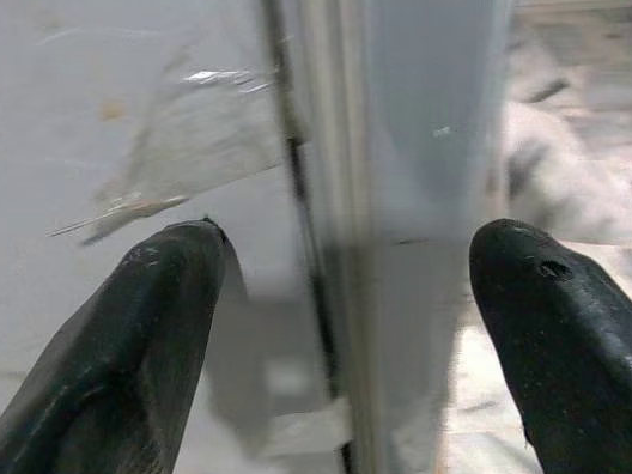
Is the spot at [217, 103] less than 40 mm out from the lens? (Y/N)
N.
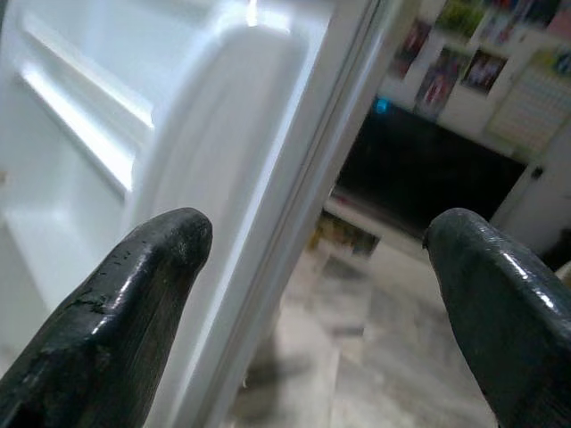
Is the spot at [199, 254] less than 40 mm out from the lens? (Y/N)
N.
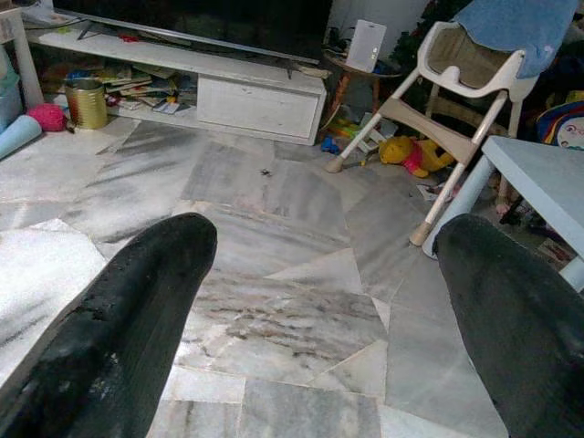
Is the spot at [61, 178] less than 2000 mm out from the lens? (Y/N)
Y.
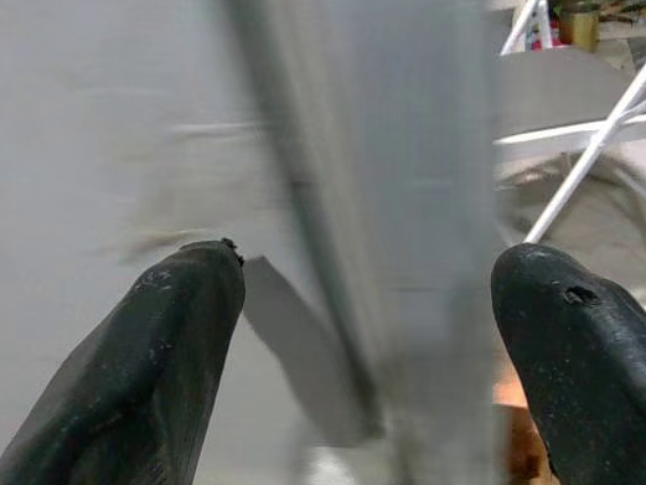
Is the spot at [542, 51] less than 600 mm out from the lens? (Y/N)
N.
